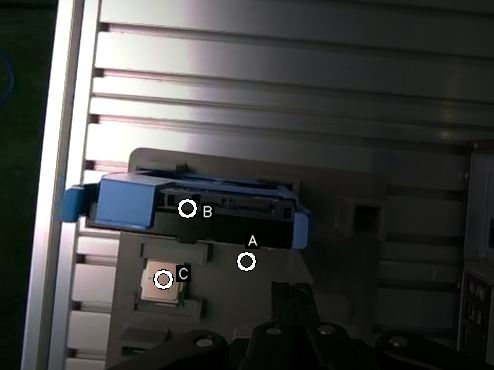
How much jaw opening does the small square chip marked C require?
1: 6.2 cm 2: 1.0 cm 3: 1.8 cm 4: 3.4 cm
4
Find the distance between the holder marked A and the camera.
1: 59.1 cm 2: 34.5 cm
2
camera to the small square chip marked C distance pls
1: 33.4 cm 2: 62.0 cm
1
